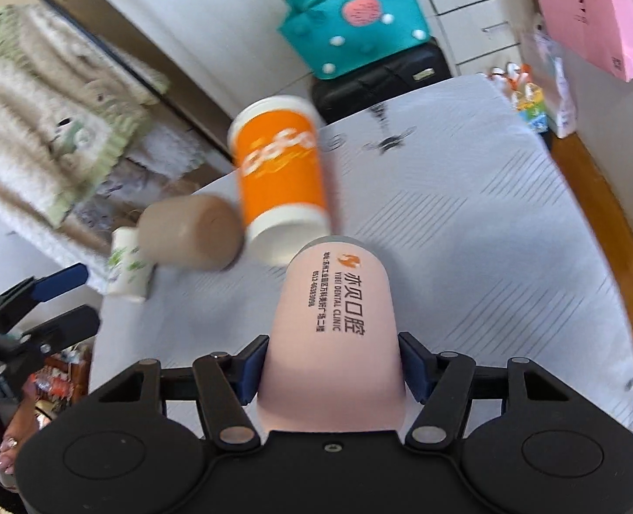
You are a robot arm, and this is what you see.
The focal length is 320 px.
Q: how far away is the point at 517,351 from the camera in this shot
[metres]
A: The point at 517,351 sits about 0.151 metres away.
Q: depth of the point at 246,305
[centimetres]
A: That's 27.5 centimetres.
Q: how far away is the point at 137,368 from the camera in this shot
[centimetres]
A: 8.3 centimetres or so.
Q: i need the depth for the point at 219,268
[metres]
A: Around 0.297 metres.
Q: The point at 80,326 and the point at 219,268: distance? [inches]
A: Just about 6.3 inches.
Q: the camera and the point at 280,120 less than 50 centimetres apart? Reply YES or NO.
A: YES
